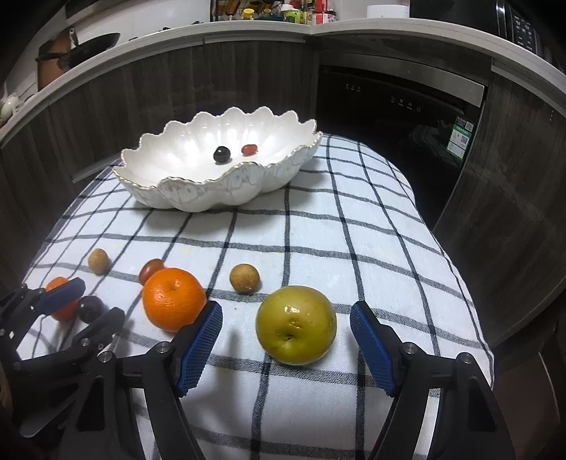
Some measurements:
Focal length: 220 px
Question: depth of point [245, 283]
(in centimetres) Tell me briefly.
Answer: 15.7cm from the camera.

Question: depth of the black built-in appliance near [399, 117]
(in centimetres) Tell me briefly.
Answer: 42.0cm from the camera.

Question: depth of point [240, 94]
(in centimetres) Tell me briefly.
Answer: 61.6cm from the camera.

Question: depth of point [179, 205]
(in centimetres) Tell me briefly.
Answer: 19.4cm from the camera.

Question: depth of point [324, 195]
(in centimetres) Tell me briefly.
Answer: 26.3cm from the camera.

